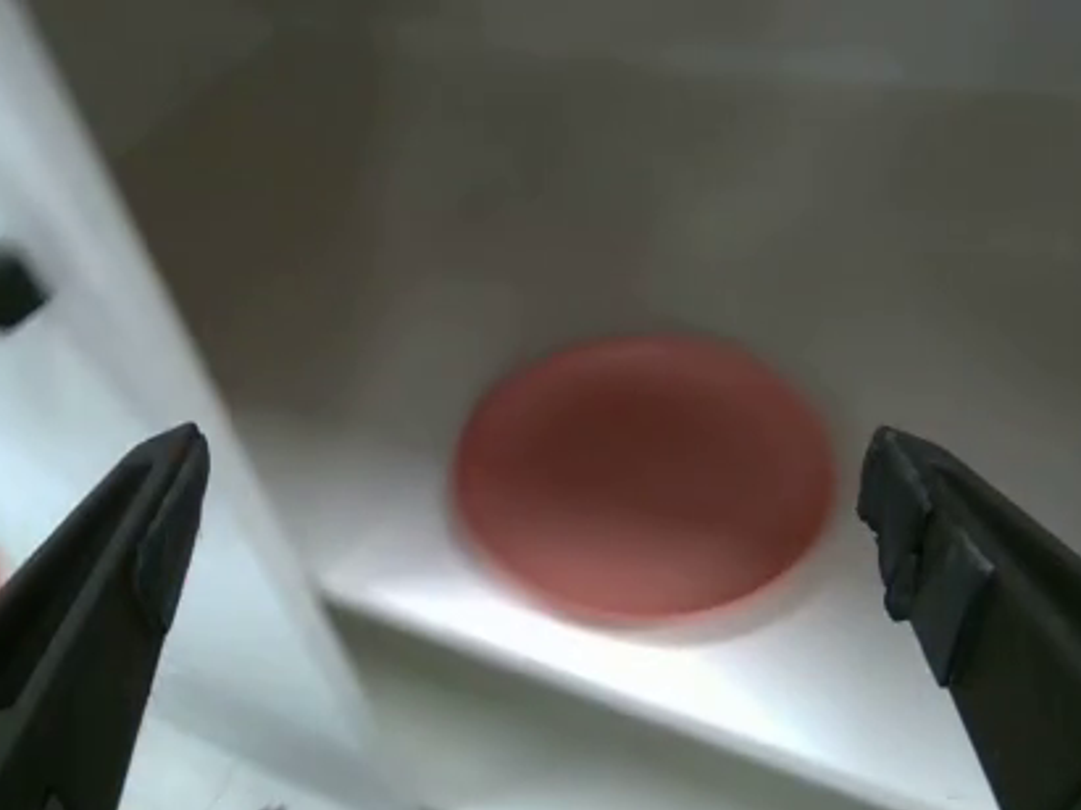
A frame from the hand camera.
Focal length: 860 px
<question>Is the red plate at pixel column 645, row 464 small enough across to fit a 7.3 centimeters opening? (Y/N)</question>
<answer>N</answer>
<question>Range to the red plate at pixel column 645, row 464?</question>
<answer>About 35.6 centimeters from the camera.</answer>
